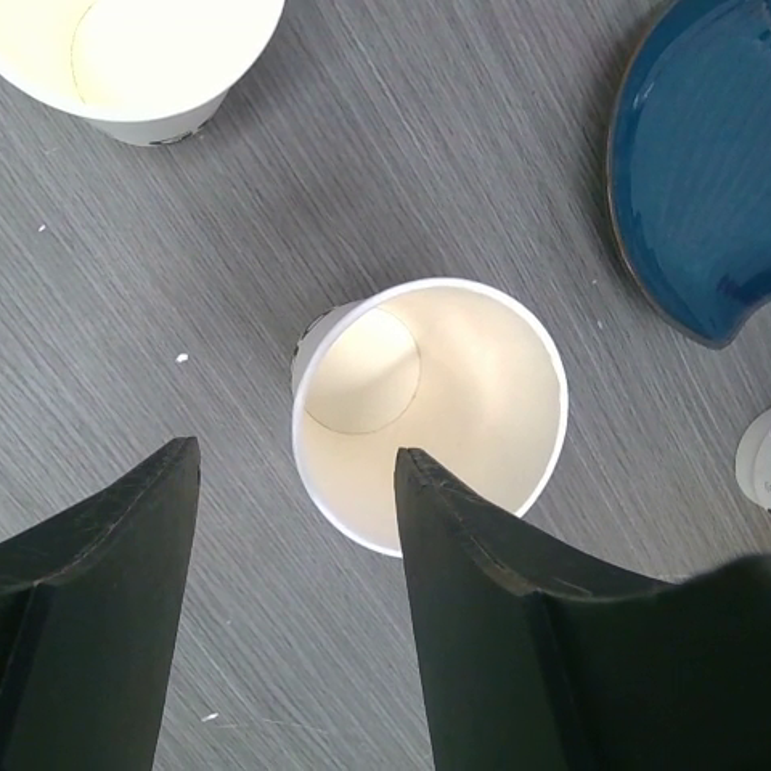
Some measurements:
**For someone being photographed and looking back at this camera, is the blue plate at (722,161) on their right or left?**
Left.

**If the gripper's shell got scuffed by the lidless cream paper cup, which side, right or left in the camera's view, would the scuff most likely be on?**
Right.

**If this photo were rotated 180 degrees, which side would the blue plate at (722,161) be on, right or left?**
Left.

